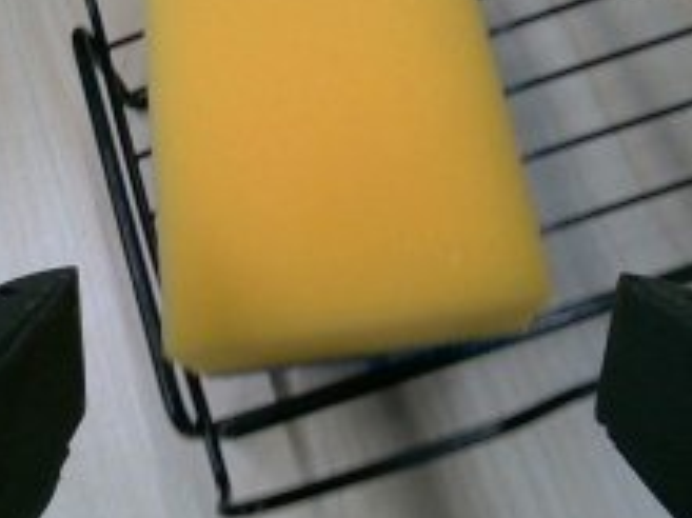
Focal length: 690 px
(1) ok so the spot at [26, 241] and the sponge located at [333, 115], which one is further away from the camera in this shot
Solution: The spot at [26, 241].
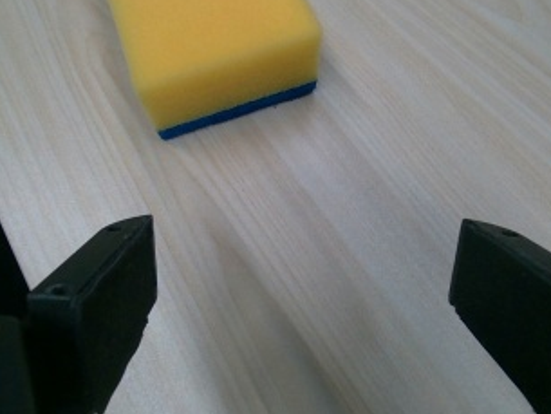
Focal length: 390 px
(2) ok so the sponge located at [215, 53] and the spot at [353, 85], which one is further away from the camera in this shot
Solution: The spot at [353, 85].
